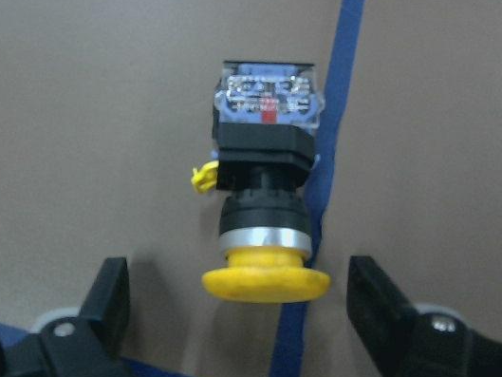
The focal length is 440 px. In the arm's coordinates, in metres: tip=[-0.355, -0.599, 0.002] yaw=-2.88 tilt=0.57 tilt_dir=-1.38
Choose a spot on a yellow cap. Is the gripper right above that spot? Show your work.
Yellow cap: pixel (262, 273)
Where the gripper would land: (238, 275)
Gap right in the picture ≈ 0.003 m
Gap up in the picture ≈ -0.003 m
Picture right, in the arm's axes = (cos(yaw), sin(yaw)) = (cos(-2.88), sin(-2.88)) = (-0.966, -0.259)
Picture up, in the arm's axes = (-sin(yaw), cos(yaw)) = (0.259, -0.966)
Move = gap right × picture right + gap up × picture up = 0.003 × (-0.966, -0.259) + (-0.003) × (0.259, -0.966) = (-0.004, 0.002) m
New position = tip + move = (-0.355, -0.599) + (-0.004, 0.002) = (-0.359, -0.597) m
Length of the move = √((-0.004)² + 0.002²) = 0.004 m
Lined up (within 0.02 m)? 0.004 < 0.02, so yes
